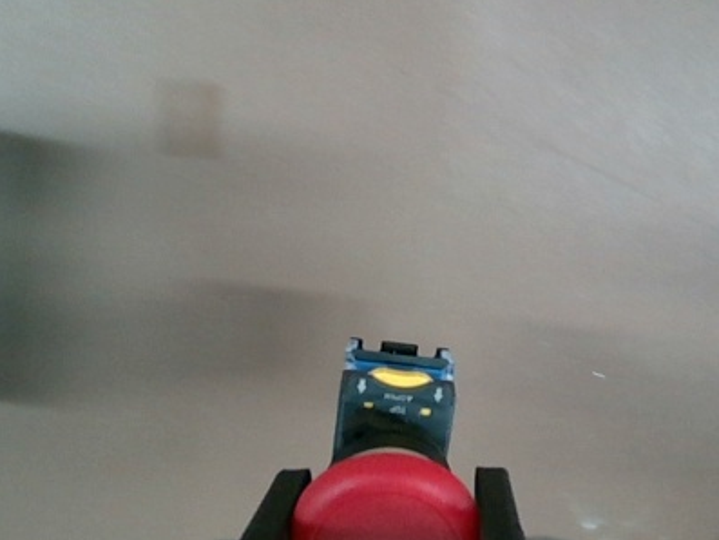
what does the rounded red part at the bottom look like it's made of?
it looks like smooth, slightly shiny plastic.
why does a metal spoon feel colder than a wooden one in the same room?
metal conducts heat away from your hand faster than wood does.
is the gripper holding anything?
it seems to have a rounded red object with a dark end piece between its black fingers.
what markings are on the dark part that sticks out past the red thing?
pale arrows, small lettering and yellow marks
Let me know the depth of the spot at pixel (390, 497). Tell me briefly.
The spot at pixel (390, 497) sits about 13.5cm away.
